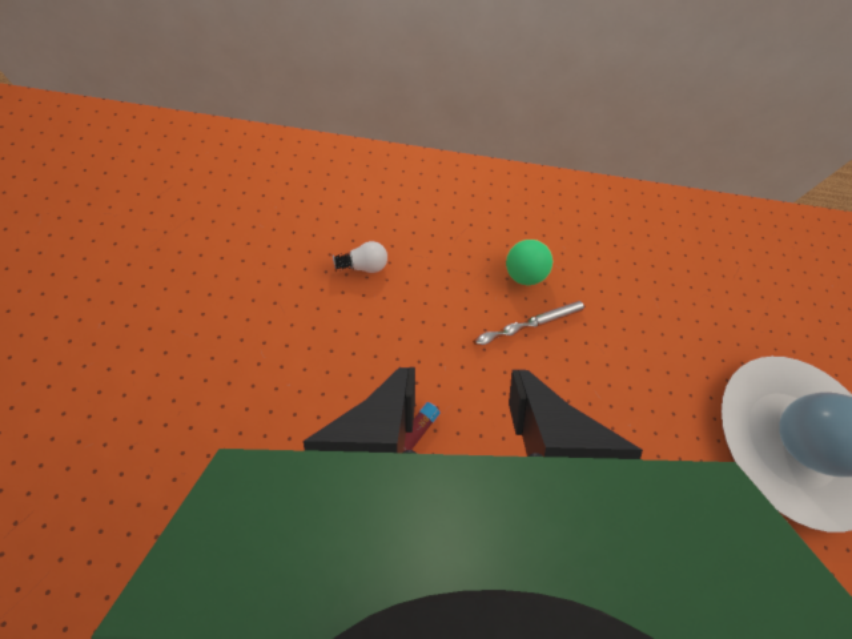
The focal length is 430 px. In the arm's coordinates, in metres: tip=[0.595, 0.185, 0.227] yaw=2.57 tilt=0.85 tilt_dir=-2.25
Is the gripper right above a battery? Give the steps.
Battery: at (421, 425)
Spot straight below the gripper: (417, 450)
Offset right in the image ~ 0.002 m
Offset up in the image ~ 0.018 m
Image right, in the arm's axes = (cos(yaw), sin(yaw)) = (cos(2.57), sin(2.57)) = (-0.841, 0.541)
Image up, in the arm's axes = (-sin(yaw), cos(yaw)) = (-0.541, -0.841)
Move = offset right * image right + offset up * image up = 0.002 * (-0.841, 0.541) + 0.018 * (-0.541, -0.841) = (-0.011, -0.014) m
Goal = tip + move = (0.595, 0.185) + (-0.011, -0.014) = (0.584, 0.171) m
Distance to move = sqrt((-0.011)**2 + (-0.014)**2) = 0.018 m
Lined up (within 0.02 m)? 0.018 < 0.02, so yes
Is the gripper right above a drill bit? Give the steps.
Drill bit: at (531, 322)
Spot straight below the gripper: (417, 450)
Offset right in the image ~ 0.100 m
Offset up in the image ~ 0.117 m
Image right, in the arm's axes = (cos(yaw), sin(yaw)) = (cos(2.57), sin(2.57)) = (-0.841, 0.541)
Image up, in the arm's axes = (-sin(yaw), cos(yaw)) = (-0.541, -0.841)
Move = offset right * image right + offset up * image up = 0.100 * (-0.841, 0.541) + 0.117 * (-0.541, -0.841) = (-0.147, -0.044) m
Goal = tip + move = (0.595, 0.185) + (-0.147, -0.044) = (0.448, 0.141) m
Distance to move = sqrt((-0.147)**2 + (-0.044)**2) = 0.153 m
Lined up (within 0.02 m)? 0.153 >= 0.02, so no
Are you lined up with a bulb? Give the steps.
Bulb: at (362, 258)
Spot straight below the gripper: (417, 450)
Offset right in the image ~ -0.057 m
Offset up in the image ~ 0.161 m
Image right, in the arm's axes = (cos(yaw), sin(yaw)) = (cos(2.57), sin(2.57)) = (-0.841, 0.541)
Image up, in the arm's axes = (-sin(yaw), cos(yaw)) = (-0.541, -0.841)
Move = offset right * image right + offset up * image up = -0.057 * (-0.841, 0.541) + 0.161 * (-0.541, -0.841) = (-0.039, -0.166) m
Goal = tip + move = (0.595, 0.185) + (-0.039, -0.166) = (0.556, 0.019) m
Distance to move = sqrt((-0.039)**2 + (-0.166)**2) = 0.171 m
Lined up (within 0.02 m)? 0.171 >= 0.02, so no
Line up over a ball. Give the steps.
Ball: at (529, 262)
Spot straight below the gripper: (417, 450)
Offset right in the image ~ 0.091 m
Offset up in the image ~ 0.161 m
Image right, in the arm's axes = (cos(yaw), sin(yaw)) = (cos(2.57), sin(2.57)) = (-0.841, 0.541)
Image up, in the arm's axes = (-sin(yaw), cos(yaw)) = (-0.541, -0.841)
Move = offset right * image right + offset up * image up = 0.091 * (-0.841, 0.541) + 0.161 * (-0.541, -0.841) = (-0.164, -0.086) m
Goal = tip + move = (0.595, 0.185) + (-0.164, -0.086) = (0.431, 0.099) m
Distance to move = sqrt((-0.164)**2 + (-0.086)**2) = 0.185 m
Lined up to begin with (within 0.02 m)? 0.185 >= 0.02, so no
